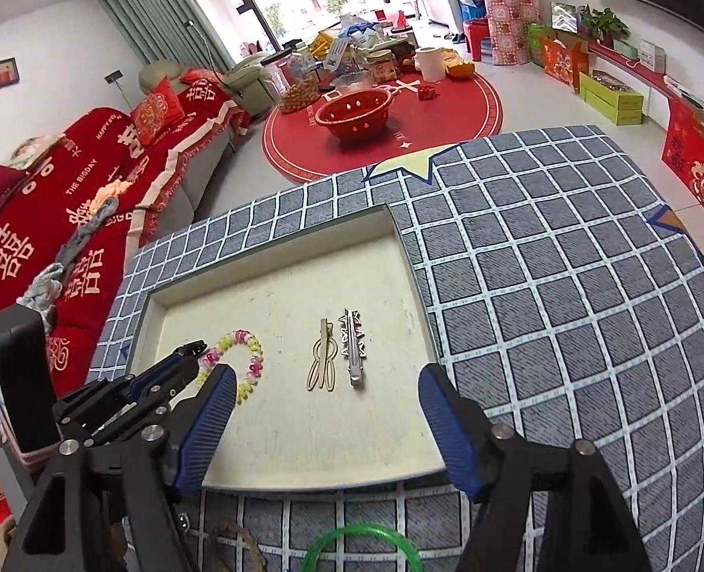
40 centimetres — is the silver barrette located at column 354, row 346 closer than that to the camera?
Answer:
Yes
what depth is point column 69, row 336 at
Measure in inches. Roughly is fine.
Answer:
25 inches
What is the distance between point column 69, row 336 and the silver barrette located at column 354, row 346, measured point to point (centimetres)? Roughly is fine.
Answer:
95 centimetres
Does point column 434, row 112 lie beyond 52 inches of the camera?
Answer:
No
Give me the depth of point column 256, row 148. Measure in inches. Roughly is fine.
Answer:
75 inches
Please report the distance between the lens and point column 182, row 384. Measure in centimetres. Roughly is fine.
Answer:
19 centimetres
